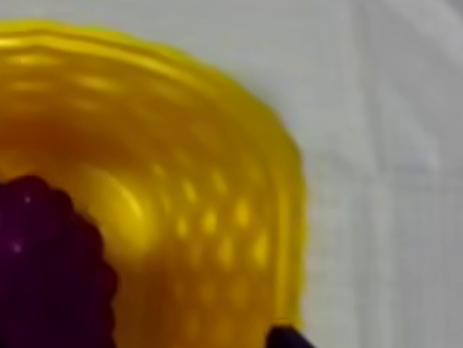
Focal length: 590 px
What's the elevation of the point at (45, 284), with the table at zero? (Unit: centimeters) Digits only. 4.7
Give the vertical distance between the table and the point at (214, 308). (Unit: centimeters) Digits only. 4.3
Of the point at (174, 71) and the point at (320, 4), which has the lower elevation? point at (320, 4)
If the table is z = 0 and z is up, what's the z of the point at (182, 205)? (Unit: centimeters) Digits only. 2.3
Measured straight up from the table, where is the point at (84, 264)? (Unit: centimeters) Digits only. 4.3
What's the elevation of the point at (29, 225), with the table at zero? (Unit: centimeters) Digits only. 4.8
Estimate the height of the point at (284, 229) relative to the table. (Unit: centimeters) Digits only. 8.7
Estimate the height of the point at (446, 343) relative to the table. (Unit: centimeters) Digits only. 0.0
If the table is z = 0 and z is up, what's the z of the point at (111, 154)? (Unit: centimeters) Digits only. 2.0
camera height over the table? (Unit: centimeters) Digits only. 26.8
